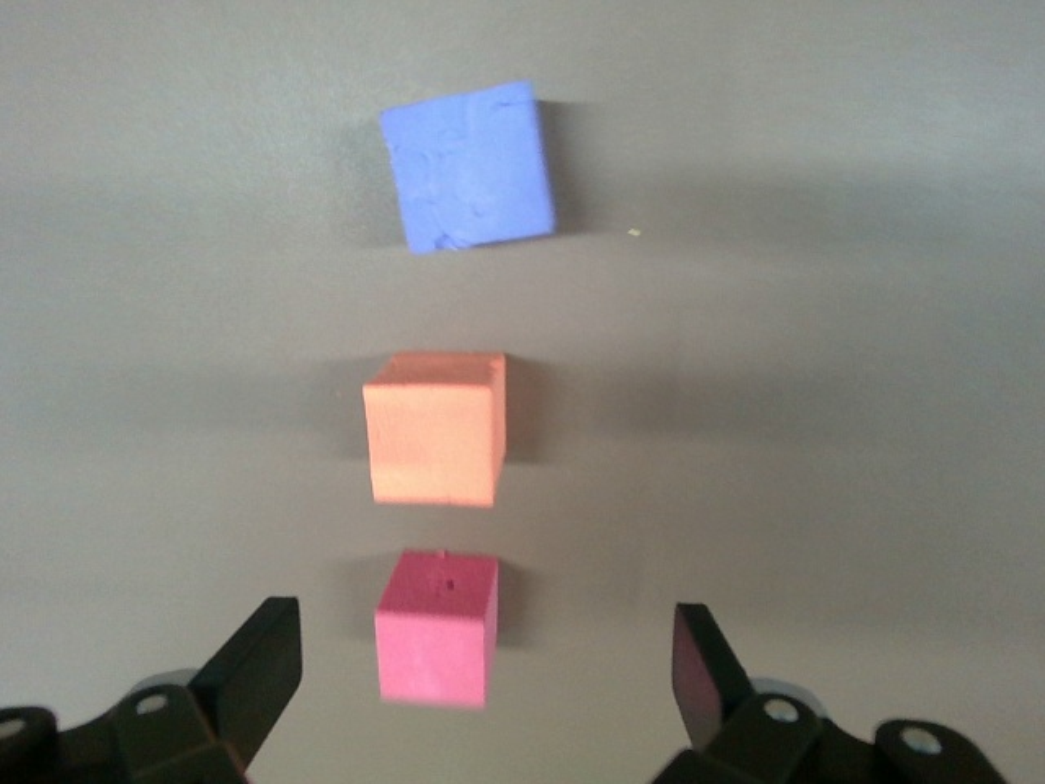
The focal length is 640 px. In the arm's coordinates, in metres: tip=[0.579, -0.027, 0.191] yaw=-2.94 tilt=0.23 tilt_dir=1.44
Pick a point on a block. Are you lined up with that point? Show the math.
Block: at (469, 172)
Where the gripper would land: (534, 404)
Error right in the picture ≈ -0.020 m
Error up in the picture ≈ 0.121 m
Picture right, in the arm's axes = (cos(yaw), sin(yaw)) = (cos(-2.94), sin(-2.94)) = (-0.980, -0.200)
Picture up, in the arm's axes = (-sin(yaw), cos(yaw)) = (0.200, -0.980)
Move = error right × picture right + error up × picture up = -0.020 × (-0.980, -0.200) + 0.121 × (0.200, -0.980) = (0.044, -0.115) m
Target = tip + move = (0.579, -0.027) + (0.044, -0.115) = (0.623, -0.142) m
Length of the move = √(0.044² + (-0.115)²) = 0.123 m
Lined up (within 0.02 m)? 0.123 ≥ 0.02, so no
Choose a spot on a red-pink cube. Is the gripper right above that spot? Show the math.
Red-pink cube: at (436, 611)
Where the gripper would land: (534, 404)
Error right in the picture ≈ -0.052 m
Error up in the picture ≈ -0.102 m
Picture right, in the arm's axes = (cos(yaw), sin(yaw)) = (cos(-2.94), sin(-2.94)) = (-0.980, -0.200)
Picture up, in the arm's axes = (-sin(yaw), cos(yaw)) = (0.200, -0.980)
Move = error right × picture right + error up × picture up = -0.052 × (-0.980, -0.200) + (-0.102) × (0.200, -0.980) = (0.031, 0.110) m
Target = tip + move = (0.579, -0.027) + (0.031, 0.110) = (0.610, 0.083) m
Length of the move = √(0.031² + 0.110²) = 0.114 m
Lined up (within 0.02 m)? 0.114 ≥ 0.02, so no
